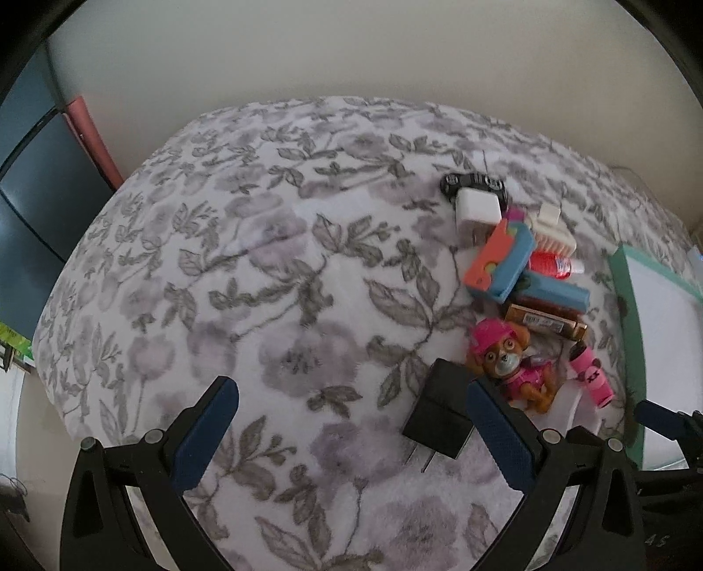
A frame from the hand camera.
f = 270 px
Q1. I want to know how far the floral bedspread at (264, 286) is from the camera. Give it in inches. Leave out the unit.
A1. 8.7

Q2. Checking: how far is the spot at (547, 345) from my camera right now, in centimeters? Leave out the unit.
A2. 17.4

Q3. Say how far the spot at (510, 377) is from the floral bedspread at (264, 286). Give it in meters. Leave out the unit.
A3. 0.201

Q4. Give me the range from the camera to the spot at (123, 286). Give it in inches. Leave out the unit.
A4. 9.7

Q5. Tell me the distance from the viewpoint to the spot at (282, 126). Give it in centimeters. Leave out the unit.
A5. 36.9

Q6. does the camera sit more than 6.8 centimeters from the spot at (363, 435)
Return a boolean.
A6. true

